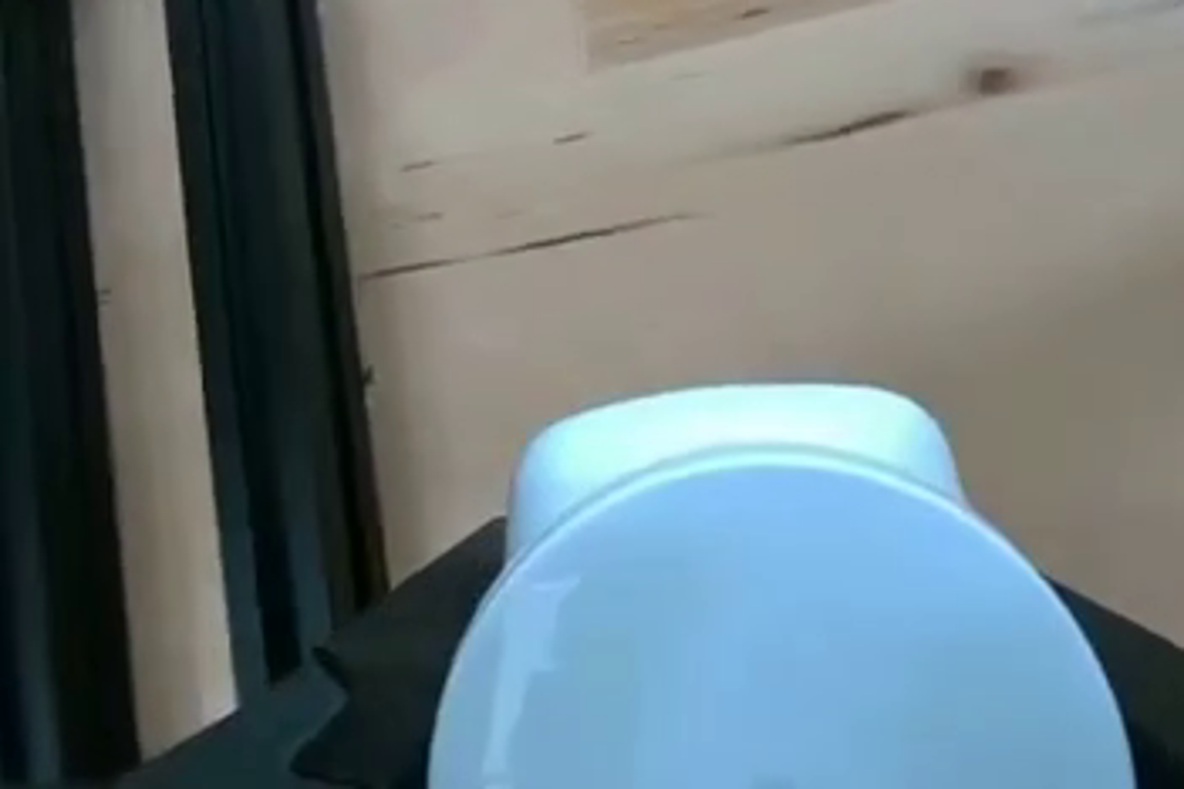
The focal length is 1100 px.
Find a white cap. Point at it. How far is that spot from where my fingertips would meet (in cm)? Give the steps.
Where the fingertips would meet: at (743, 579), depth ≈ 11.0 cm
White cap: at (787, 783), depth ≈ 6.0 cm
Ahead = object depth − fingertip depth = 6.0 − 11.0 = -5.0 cm
Right of the fingertips ≈ -0.2 cm
Down from the fingertips ≈ 0.3 cm
Straight-line distance = √(ahead² + right² + down²) = √((-5.0)² + (-0.2)² + 0.3²) = 5.0 cm
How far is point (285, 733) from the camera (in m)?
0.064
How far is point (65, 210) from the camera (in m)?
0.210
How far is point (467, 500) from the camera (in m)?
0.191
